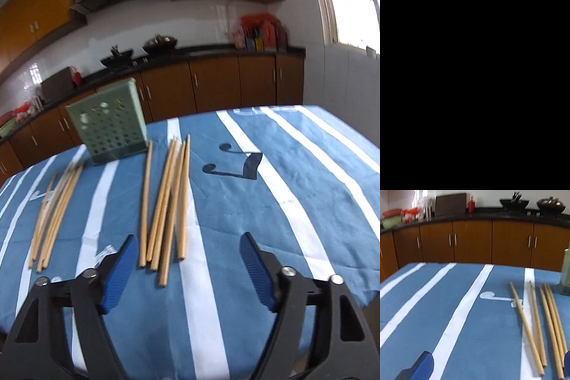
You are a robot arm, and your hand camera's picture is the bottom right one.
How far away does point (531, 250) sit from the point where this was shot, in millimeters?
The depth is 1411 mm.
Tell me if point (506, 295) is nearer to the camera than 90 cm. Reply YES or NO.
YES
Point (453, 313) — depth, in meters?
0.306 m from the camera.
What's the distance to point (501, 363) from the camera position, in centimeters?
Roughly 19.4 cm from the viewpoint.
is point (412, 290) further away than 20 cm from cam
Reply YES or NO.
YES
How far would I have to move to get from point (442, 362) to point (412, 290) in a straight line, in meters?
Close to 0.257 m.
